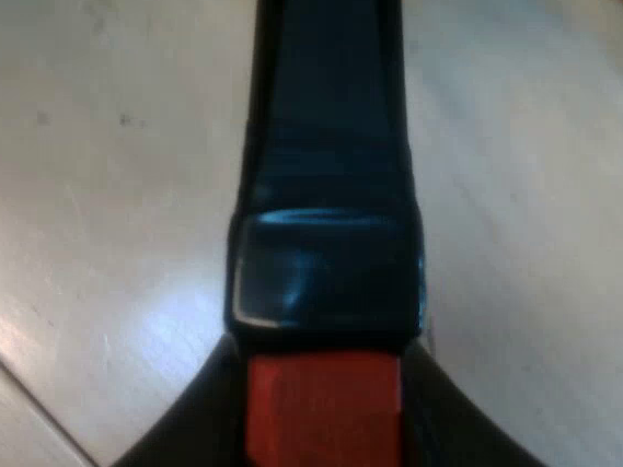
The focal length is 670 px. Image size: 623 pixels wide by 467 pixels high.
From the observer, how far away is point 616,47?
0.854ft

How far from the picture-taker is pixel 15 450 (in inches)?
8.04

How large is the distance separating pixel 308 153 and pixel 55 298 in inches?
5.73

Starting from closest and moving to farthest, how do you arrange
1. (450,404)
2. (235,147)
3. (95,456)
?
(450,404) → (95,456) → (235,147)

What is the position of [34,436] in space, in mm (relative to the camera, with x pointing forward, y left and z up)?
(206, 85, -62)

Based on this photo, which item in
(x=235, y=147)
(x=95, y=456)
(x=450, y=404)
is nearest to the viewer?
(x=450, y=404)

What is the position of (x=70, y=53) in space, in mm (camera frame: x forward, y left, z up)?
(234, 84, 63)

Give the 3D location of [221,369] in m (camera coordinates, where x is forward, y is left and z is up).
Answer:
(0.091, 0.012, -0.019)

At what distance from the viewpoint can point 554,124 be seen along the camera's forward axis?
0.250 m

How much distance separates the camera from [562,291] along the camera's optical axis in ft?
0.773

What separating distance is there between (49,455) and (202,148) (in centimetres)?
10.9

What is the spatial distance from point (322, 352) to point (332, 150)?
30 mm

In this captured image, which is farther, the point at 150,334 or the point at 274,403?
the point at 150,334

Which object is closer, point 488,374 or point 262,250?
point 262,250

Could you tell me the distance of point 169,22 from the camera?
0.791ft

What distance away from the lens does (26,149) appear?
22.5 cm

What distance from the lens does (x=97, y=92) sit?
232mm

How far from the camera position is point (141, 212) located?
8.86 inches

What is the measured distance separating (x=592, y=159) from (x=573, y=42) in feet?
0.155

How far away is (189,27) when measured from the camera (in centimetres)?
24.2

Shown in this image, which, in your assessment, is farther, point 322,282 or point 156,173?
point 156,173

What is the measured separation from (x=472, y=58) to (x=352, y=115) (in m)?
0.166
